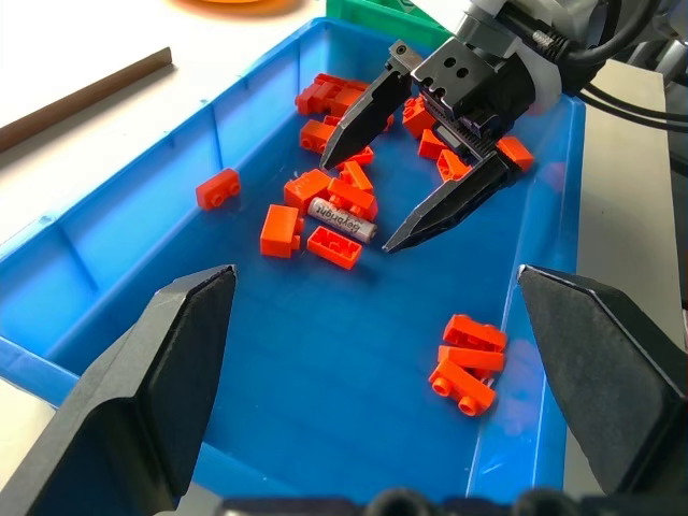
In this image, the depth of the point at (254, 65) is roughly 26.7cm.
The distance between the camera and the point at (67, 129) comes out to 29.6cm.
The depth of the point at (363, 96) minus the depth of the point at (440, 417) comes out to 6.1cm.
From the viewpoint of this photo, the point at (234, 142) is 27.2cm away.
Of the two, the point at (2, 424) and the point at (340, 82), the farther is the point at (340, 82).
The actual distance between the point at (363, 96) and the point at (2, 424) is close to 24.1cm.
